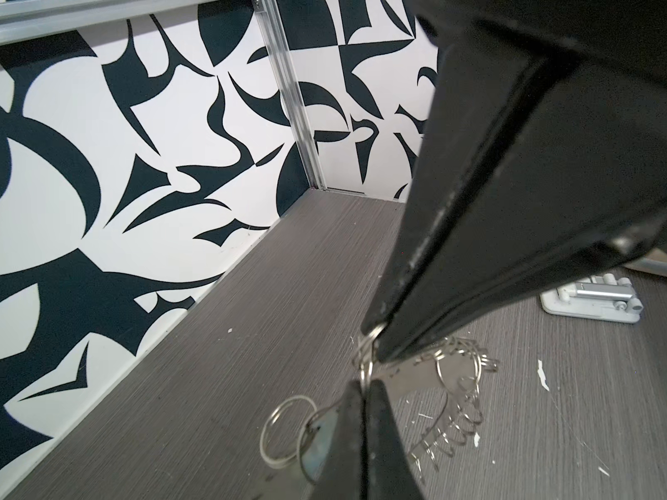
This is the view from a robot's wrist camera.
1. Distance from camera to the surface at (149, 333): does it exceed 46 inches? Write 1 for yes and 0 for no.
0
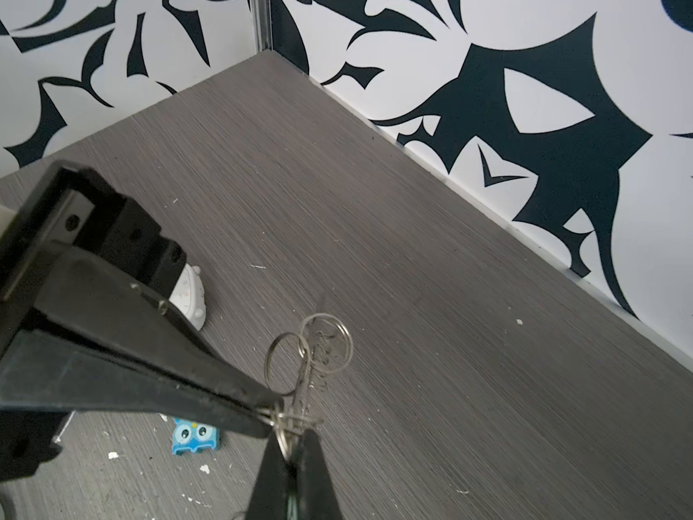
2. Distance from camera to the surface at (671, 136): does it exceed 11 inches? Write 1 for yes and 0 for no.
1
